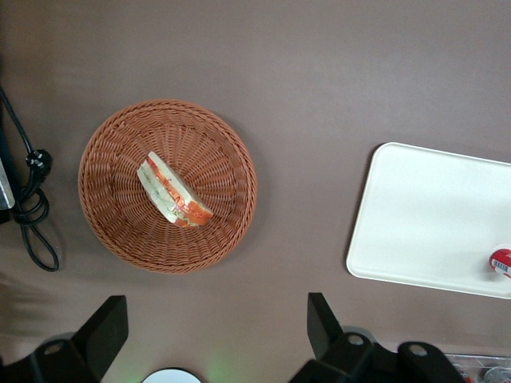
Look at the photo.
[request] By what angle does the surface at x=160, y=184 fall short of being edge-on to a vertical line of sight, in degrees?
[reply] 44
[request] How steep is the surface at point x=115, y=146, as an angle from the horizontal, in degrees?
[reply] 57
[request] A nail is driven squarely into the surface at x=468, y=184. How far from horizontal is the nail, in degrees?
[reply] 90
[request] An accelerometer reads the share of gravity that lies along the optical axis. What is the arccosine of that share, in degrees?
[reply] 13
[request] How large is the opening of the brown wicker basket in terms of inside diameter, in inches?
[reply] 10.6
